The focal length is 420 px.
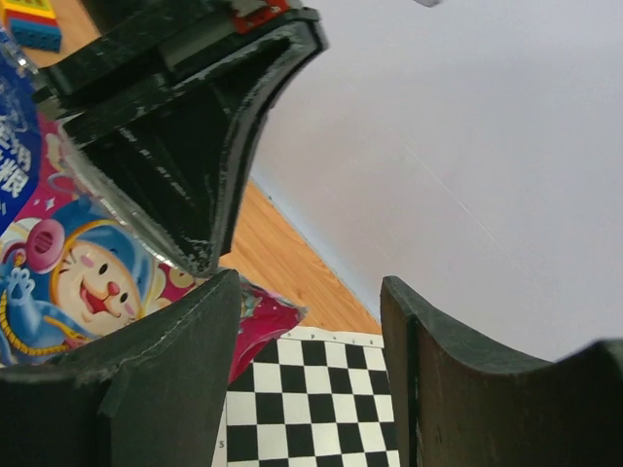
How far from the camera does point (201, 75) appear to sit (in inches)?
5.70

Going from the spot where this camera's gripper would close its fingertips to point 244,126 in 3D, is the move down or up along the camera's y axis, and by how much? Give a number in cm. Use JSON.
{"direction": "up", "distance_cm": 5.9}

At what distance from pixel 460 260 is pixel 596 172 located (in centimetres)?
20.4

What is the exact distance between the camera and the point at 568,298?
1.758 feet

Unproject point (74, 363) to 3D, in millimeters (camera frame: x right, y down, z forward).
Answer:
(-40, 22, 72)

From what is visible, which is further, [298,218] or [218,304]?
[298,218]

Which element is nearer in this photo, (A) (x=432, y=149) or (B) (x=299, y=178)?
(A) (x=432, y=149)

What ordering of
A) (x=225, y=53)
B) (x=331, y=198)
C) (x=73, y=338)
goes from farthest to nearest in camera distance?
(x=331, y=198) > (x=73, y=338) > (x=225, y=53)

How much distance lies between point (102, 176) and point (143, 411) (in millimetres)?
125

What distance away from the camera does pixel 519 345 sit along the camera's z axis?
59.4 centimetres

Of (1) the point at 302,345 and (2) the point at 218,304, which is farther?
(1) the point at 302,345

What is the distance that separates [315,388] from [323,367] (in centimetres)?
3.5

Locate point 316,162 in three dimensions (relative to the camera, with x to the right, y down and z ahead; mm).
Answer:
(9, -114, 674)

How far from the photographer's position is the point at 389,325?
0.383ft

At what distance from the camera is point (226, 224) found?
0.648 ft

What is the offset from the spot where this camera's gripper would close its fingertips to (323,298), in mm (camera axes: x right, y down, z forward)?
(20, 85, 510)

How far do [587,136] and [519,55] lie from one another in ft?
0.403

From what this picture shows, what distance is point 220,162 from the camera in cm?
17.0

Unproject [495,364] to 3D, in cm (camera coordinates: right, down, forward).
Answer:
(3.0, 2.1, 6.7)

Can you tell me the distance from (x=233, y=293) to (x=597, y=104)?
497 mm

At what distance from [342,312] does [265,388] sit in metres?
0.191

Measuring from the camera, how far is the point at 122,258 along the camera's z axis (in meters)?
0.266

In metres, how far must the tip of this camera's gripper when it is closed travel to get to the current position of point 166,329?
0.065

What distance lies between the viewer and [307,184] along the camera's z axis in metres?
0.697

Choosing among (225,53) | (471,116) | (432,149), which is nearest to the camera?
(225,53)

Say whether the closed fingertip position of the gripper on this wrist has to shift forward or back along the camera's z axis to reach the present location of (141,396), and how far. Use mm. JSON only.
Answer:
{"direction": "back", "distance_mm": 78}

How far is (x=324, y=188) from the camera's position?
0.683 m
